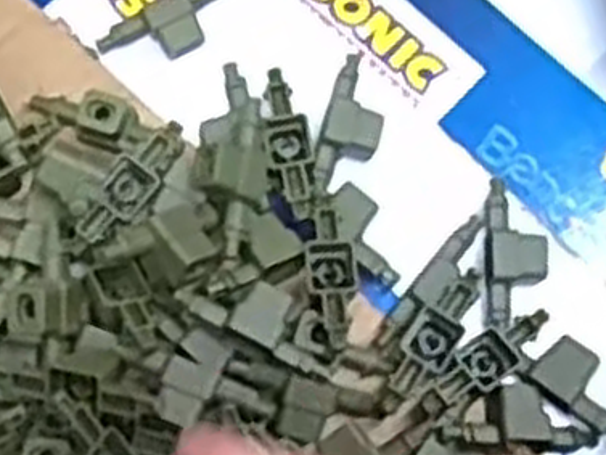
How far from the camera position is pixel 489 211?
546 mm

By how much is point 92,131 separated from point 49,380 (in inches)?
4.28

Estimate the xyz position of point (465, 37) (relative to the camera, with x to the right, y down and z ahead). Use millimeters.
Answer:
(74, -87, 573)

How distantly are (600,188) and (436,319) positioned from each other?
101 millimetres

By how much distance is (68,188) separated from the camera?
0.51 metres

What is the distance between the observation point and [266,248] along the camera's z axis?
1.711ft

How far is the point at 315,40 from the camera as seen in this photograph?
1.868ft

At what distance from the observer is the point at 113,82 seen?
563mm

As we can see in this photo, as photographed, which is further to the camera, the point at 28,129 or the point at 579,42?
the point at 579,42

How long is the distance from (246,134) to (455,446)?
0.501 feet

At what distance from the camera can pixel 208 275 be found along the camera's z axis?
1.700ft

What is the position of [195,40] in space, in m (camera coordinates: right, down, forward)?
(-0.048, -0.083, 0.562)

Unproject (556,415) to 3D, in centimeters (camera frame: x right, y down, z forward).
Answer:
(10.4, 7.7, 52.3)

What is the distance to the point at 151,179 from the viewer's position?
0.53 m

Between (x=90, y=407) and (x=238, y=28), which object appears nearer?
(x=90, y=407)

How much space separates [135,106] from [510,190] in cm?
16.9

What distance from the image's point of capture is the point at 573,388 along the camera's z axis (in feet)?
1.71

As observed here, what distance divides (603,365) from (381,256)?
103mm

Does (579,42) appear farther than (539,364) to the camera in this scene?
Yes

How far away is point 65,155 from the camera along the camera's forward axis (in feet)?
1.69

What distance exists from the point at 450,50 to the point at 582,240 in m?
0.10
